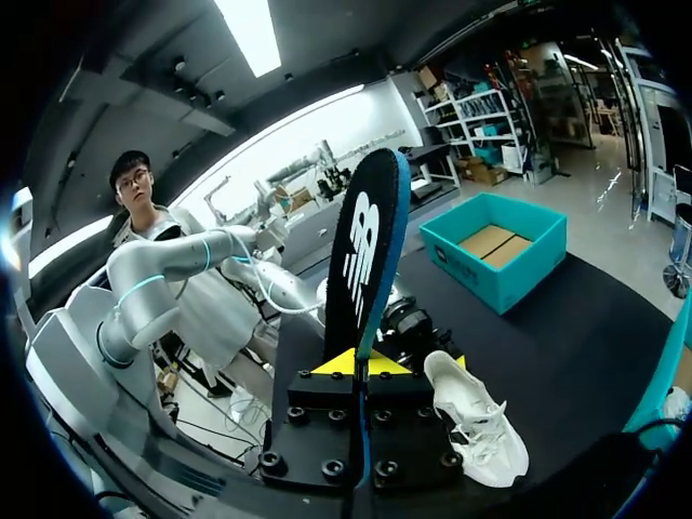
the surface at x=191, y=222-the surface at x=470, y=106 closer to camera - The surface at x=191, y=222
sensor-to-surface at x=341, y=134 distance - 412 cm
lens-to-surface at x=247, y=164 distance - 392 cm
the surface at x=537, y=348/the surface at x=463, y=185 farther from lens - The surface at x=463, y=185
the surface at x=328, y=104 camera distance - 381 cm
